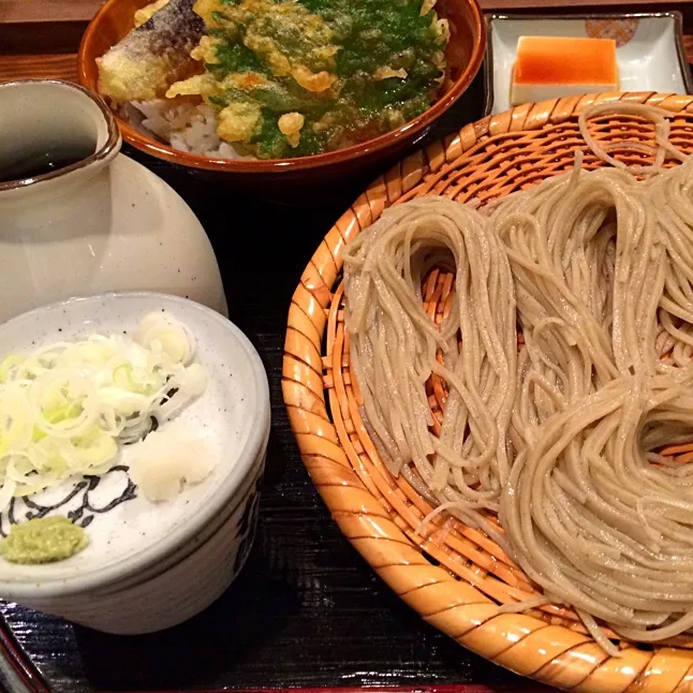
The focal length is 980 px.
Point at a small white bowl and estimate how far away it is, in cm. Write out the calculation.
Location: (631, 38)
Edge pixels: (489, 48), (684, 50)
Span in pixels = √((684 - 489)² + (50 - 48)²) = 195 px
Physical span ≈ 9.1 cm
Depth = focal length · physical span / span in pixels = 980 · 9.1 / 195 = 45.7 cm
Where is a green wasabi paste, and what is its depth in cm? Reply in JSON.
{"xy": [43, 541], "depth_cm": 25.0}
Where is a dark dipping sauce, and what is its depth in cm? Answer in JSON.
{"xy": [32, 163], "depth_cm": 30.0}
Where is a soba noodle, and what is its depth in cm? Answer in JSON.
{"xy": [666, 370], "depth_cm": 31.7}
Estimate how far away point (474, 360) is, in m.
0.32
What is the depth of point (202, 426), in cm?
27.6
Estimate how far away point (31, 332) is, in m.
0.29
